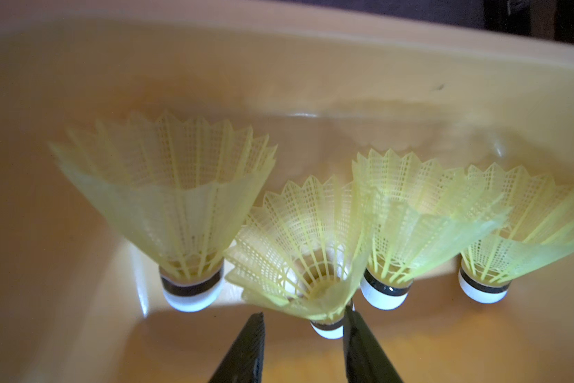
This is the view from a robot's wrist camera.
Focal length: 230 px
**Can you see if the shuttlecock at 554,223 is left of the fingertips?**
No

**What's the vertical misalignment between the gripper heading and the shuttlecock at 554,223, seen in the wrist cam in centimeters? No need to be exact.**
2 cm up

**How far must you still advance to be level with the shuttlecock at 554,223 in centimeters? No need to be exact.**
4 cm

